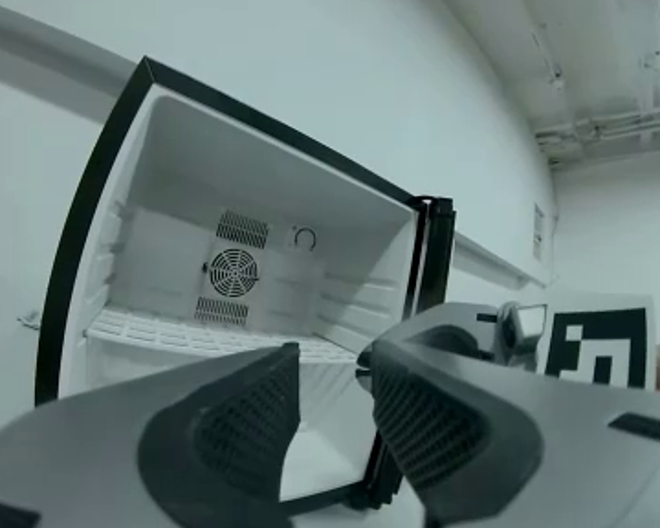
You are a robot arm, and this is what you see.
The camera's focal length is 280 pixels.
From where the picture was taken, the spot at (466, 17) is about 1435 mm away.
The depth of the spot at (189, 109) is 216 mm.
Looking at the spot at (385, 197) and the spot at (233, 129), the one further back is the spot at (385, 197).
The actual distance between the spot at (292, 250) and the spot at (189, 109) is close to 332 mm.
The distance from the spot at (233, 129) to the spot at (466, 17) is 2374 mm.
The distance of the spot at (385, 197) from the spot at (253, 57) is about 761 mm.
